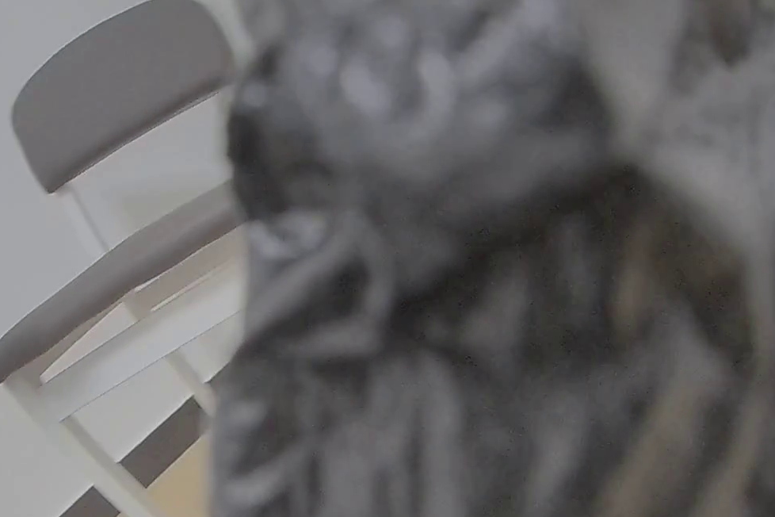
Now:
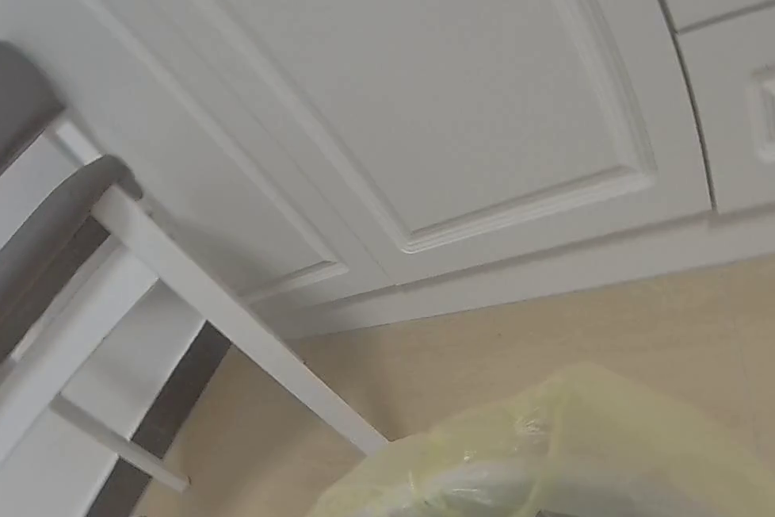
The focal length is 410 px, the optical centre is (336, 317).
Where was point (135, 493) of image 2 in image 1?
[190, 428]
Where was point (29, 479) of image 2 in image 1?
[101, 395]
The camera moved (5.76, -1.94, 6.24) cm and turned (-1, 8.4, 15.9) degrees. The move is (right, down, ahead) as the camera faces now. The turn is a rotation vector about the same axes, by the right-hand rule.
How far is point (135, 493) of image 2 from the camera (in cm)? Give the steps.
Match in image 1: (190, 428)
Lens distortion: too large to triangulate
Depth by eye: about 81.6 cm
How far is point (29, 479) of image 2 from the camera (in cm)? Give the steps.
Match in image 1: (101, 395)
Lens distortion: too large to triangulate
Depth by eye: about 67.1 cm
